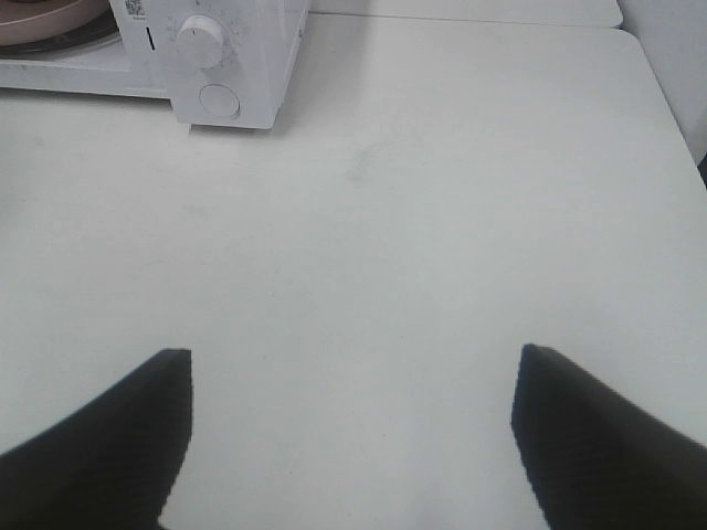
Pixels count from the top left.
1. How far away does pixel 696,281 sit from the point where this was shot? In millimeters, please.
413 millimeters
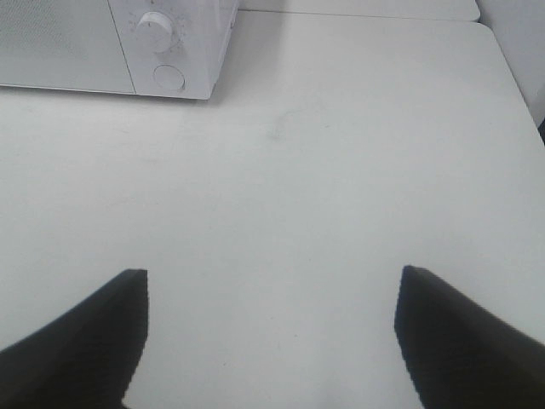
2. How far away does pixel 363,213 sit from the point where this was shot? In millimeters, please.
413 millimeters
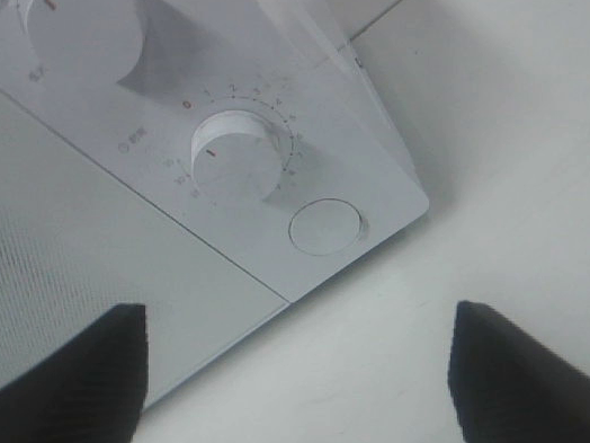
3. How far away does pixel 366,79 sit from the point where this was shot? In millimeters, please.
361 millimeters
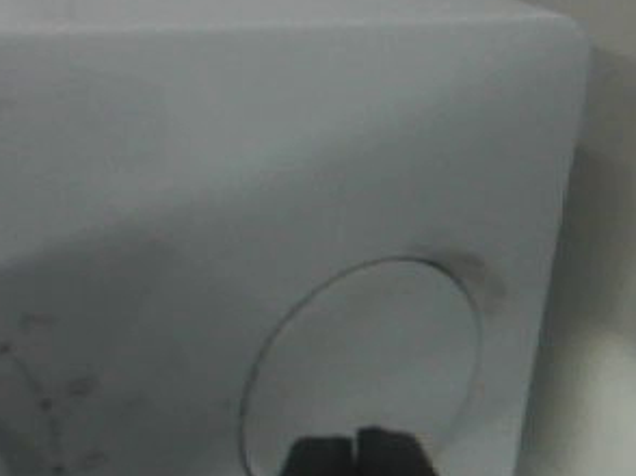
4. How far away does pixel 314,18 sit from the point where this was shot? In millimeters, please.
114 millimeters
